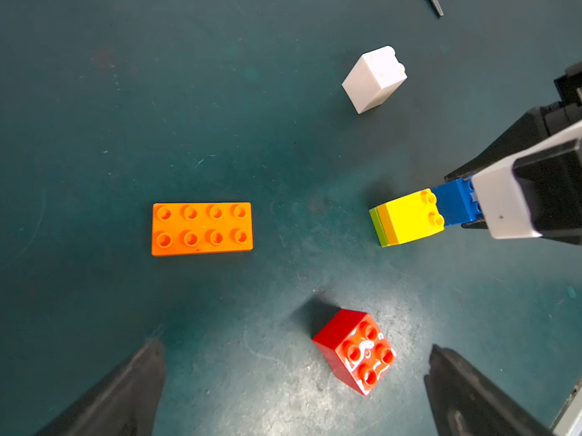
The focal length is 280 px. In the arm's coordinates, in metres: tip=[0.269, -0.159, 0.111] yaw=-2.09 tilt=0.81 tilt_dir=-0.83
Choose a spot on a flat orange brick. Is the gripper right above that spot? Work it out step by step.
Flat orange brick: at (202, 227)
Going straight down, the gripper lands at: (251, 332)
Offset right in the picture ≈ -0.036 m
Offset up in the picture ≈ 0.063 m
Picture right, in the arm's axes = (cos(yaw), sin(yaw)) = (cos(-2.09), sin(-2.09)) = (-0.496, -0.868)
Picture up, in the arm's axes = (-sin(yaw), cos(yaw)) = (0.868, -0.496)
Move = offset right × picture right + offset up × picture up = -0.036 × (-0.496, -0.868) + 0.063 × (0.868, -0.496) = (0.073, 0.000) m
Goal = tip + move = (0.269, -0.159) + (0.073, 0.000) = (0.342, -0.159) m
Distance to move = √(0.073² + 0.000²) = 0.073 m
Lined up (within 0.02 m)? 0.073 ≥ 0.02, so no
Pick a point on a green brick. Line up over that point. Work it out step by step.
Green brick: at (380, 228)
Going straight down, the gripper lands at: (251, 332)
Offset right in the picture ≈ 0.099 m
Offset up in the picture ≈ 0.070 m
Picture right, in the arm's axes = (cos(yaw), sin(yaw)) = (cos(-2.09), sin(-2.09)) = (-0.496, -0.868)
Picture up, in the arm's axes = (-sin(yaw), cos(yaw)) = (0.868, -0.496)
Move = offset right × picture right + offset up × picture up = 0.099 × (-0.496, -0.868) + 0.070 × (0.868, -0.496) = (0.012, -0.121) m
Goal = tip + move = (0.269, -0.159) + (0.012, -0.121) = (0.281, -0.280) m
Distance to move = √(0.012² + (-0.121)²) = 0.122 m
Lined up to begin with (within 0.02 m)? 0.122 ≥ 0.02, so no
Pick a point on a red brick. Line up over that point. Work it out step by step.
Red brick: at (354, 349)
Going straight down, the gripper lands at: (251, 332)
Offset right in the picture ≈ 0.055 m
Offset up in the picture ≈ -0.006 m
Picture right, in the arm's axes = (cos(yaw), sin(yaw)) = (cos(-2.09), sin(-2.09)) = (-0.496, -0.868)
Picture up, in the arm's axes = (-sin(yaw), cos(yaw)) = (0.868, -0.496)
Move = offset right × picture right + offset up × picture up = 0.055 × (-0.496, -0.868) + (-0.006) × (0.868, -0.496) = (-0.032, -0.045) m
Goal = tip + move = (0.269, -0.159) + (-0.032, -0.045) = (0.237, -0.204) m
Distance to move = √((-0.032)² + (-0.045)²) = 0.055 m
Lined up to begin with (within 0.02 m)? 0.055 ≥ 0.02, so no
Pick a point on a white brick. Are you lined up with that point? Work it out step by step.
White brick: at (374, 78)
Going straight down, the gripper lands at: (251, 332)
Offset right in the picture ≈ 0.086 m
Offset up in the picture ≈ 0.182 m
Picture right, in the arm's axes = (cos(yaw), sin(yaw)) = (cos(-2.09), sin(-2.09)) = (-0.496, -0.868)
Picture up, in the arm's axes = (-sin(yaw), cos(yaw)) = (0.868, -0.496)
Move = offset right × picture right + offset up × picture up = 0.086 × (-0.496, -0.868) + 0.182 × (0.868, -0.496) = (0.115, -0.165) m
Goal = tip + move = (0.269, -0.159) + (0.115, -0.165) = (0.384, -0.324) m
Distance to move = √(0.115² + (-0.165)²) = 0.201 m
Lined up (within 0.02 m)? 0.201 ≥ 0.02, so no
